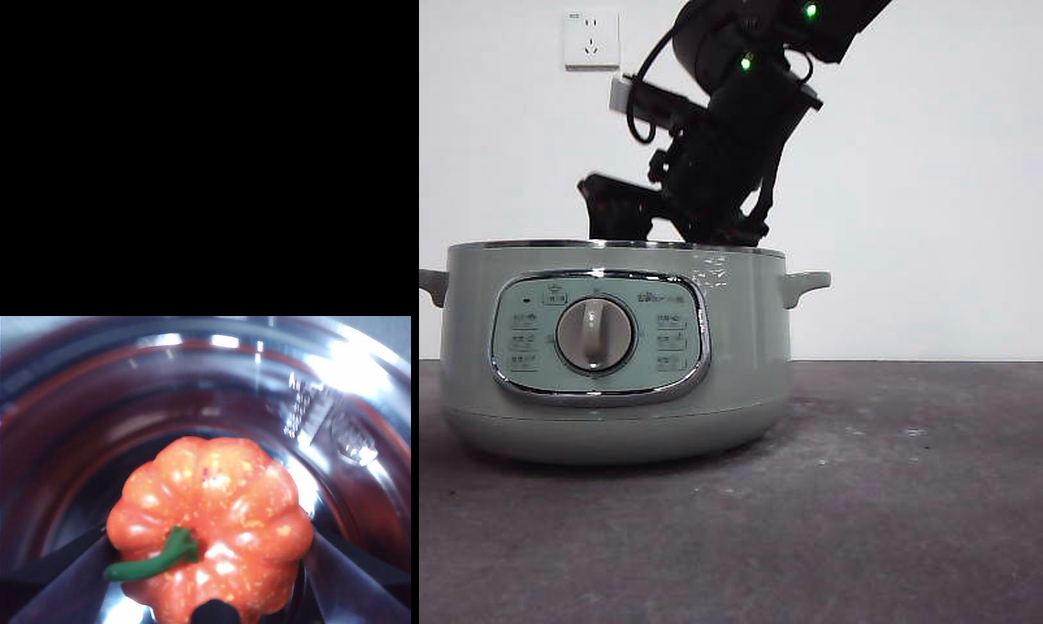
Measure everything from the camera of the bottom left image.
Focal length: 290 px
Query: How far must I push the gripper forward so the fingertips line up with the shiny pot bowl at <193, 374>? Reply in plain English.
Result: Only counting the approach direction, the shiny pot bowl at <193, 374> is forward of the fingertip plane by 0.051 metres.
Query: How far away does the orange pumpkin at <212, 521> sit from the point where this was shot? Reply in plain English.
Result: In camera coordinates, the orange pumpkin at <212, 521> has a depth of 0.105 metres.
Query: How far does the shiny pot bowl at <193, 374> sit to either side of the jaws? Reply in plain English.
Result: The side offset from the fingertips to the shiny pot bowl at <193, 374> works out to 0.009 metres left.
